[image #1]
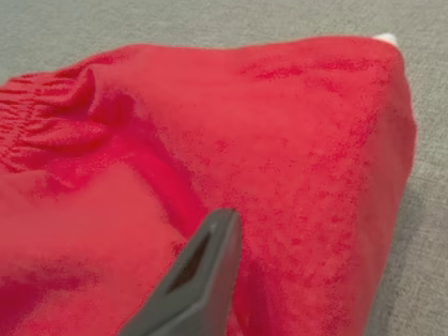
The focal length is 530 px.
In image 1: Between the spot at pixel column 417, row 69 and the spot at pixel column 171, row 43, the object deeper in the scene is the spot at pixel column 171, row 43.
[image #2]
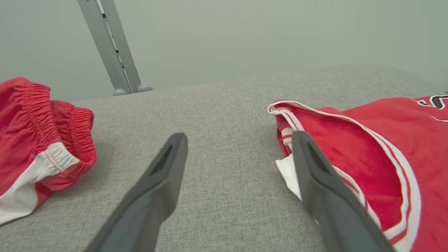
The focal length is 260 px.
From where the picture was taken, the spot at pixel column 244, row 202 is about 212 millimeters away.
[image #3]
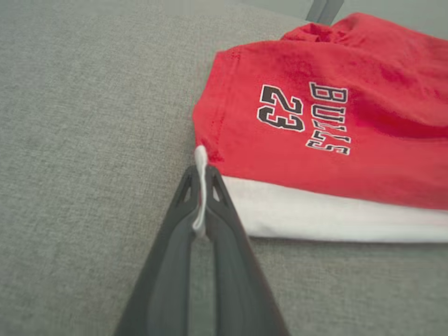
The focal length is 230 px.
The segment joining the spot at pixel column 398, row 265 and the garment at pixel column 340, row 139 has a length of 76 millimeters.
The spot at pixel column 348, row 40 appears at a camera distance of 201 millimeters.
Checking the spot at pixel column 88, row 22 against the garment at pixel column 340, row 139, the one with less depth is the garment at pixel column 340, row 139.
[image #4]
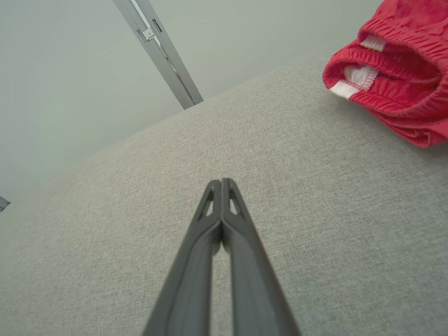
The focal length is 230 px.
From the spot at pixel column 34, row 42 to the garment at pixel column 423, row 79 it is 847 millimeters.
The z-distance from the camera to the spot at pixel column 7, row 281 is 286 millimeters.
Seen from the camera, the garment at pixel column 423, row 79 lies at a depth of 173 millimeters.
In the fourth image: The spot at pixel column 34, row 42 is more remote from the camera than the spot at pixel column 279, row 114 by 323 millimeters.
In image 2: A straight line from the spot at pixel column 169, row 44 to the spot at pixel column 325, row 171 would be 644 millimeters long.
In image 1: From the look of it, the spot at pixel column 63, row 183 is 149 millimeters from the camera.
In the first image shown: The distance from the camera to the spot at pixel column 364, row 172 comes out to 115 millimeters.
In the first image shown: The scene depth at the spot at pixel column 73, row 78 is 176 millimeters.
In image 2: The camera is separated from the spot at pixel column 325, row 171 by 86 millimeters.
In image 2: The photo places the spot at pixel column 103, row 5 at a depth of 602 millimeters.
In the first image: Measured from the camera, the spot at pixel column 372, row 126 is 118 millimeters away.
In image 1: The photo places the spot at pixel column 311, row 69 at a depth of 132 millimeters.
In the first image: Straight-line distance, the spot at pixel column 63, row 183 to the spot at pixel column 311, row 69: 72 millimeters.
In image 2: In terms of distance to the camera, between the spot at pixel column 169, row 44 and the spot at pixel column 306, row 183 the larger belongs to the spot at pixel column 169, row 44.
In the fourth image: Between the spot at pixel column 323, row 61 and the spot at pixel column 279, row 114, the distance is 131 millimeters.
